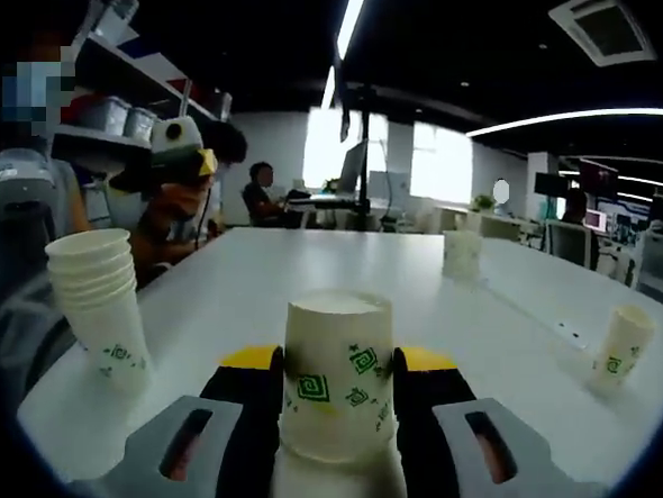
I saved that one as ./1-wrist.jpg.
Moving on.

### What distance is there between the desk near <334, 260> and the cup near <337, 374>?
16.4in

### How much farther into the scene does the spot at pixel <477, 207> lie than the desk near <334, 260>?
124.6in

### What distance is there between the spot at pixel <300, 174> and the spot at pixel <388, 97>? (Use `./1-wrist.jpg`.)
92.2in

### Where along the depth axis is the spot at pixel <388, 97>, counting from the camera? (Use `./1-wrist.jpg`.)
147.2in

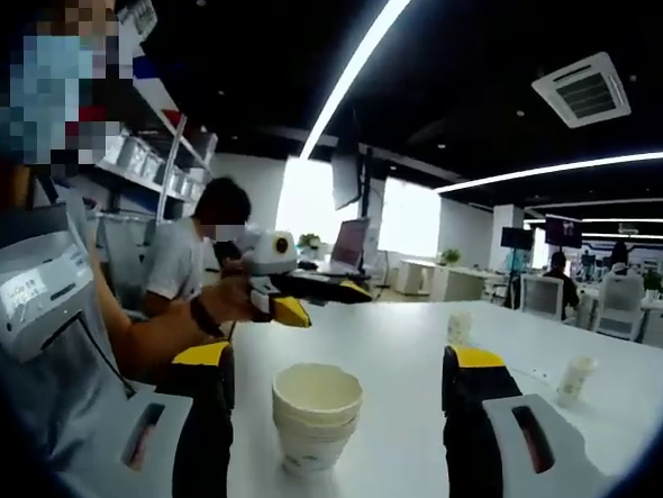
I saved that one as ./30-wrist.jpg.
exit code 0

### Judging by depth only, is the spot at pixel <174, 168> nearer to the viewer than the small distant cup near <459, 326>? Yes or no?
no

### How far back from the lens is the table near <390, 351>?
19.8in

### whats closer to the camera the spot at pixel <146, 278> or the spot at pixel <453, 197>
the spot at pixel <146, 278>

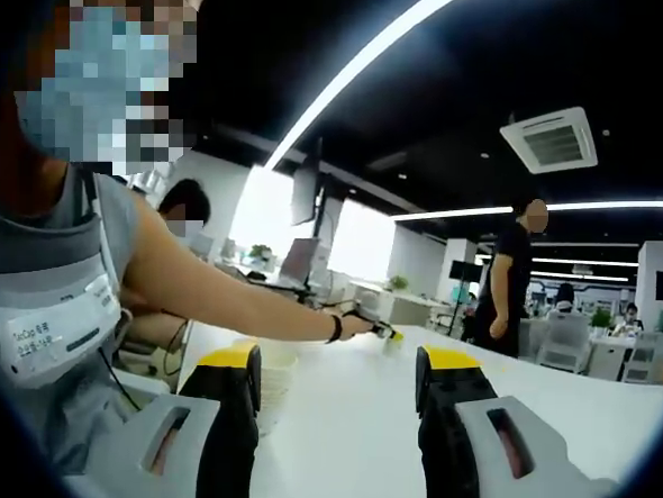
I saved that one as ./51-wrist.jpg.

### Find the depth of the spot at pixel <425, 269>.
262.0in

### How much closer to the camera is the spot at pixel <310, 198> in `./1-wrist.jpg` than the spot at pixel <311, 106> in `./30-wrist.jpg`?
87.4in

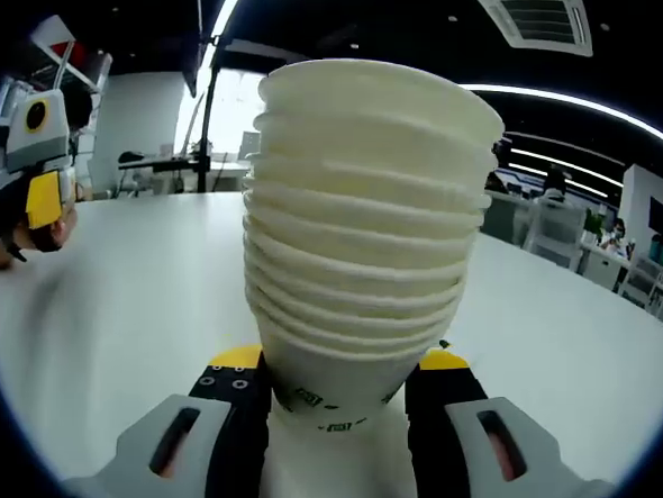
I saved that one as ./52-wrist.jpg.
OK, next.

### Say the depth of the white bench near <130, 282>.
7.0in

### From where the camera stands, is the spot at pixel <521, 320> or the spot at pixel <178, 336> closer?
the spot at pixel <178, 336>

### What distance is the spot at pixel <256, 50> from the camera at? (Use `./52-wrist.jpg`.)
109.9in

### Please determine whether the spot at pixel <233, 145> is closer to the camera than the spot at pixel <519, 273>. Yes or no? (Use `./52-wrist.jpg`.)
no

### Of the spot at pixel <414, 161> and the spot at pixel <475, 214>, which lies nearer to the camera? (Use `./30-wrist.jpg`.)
the spot at pixel <414, 161>

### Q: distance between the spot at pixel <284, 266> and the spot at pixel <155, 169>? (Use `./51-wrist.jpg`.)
85.6in

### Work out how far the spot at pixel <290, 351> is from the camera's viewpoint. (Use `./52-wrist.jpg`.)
2.7in

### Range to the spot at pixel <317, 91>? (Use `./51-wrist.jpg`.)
97.0in

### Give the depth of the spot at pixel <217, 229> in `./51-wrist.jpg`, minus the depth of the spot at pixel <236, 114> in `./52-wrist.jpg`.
29.9in

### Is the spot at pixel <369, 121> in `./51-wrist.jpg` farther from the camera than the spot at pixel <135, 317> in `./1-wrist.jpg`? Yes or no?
yes

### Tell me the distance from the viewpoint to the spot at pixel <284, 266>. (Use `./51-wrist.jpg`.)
52.5in

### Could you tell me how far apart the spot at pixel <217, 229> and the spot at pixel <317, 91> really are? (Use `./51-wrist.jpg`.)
136.5in

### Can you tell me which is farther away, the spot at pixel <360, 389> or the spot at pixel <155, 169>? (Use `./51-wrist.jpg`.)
the spot at pixel <155, 169>

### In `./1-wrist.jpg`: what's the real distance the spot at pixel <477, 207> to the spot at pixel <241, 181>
182.2in

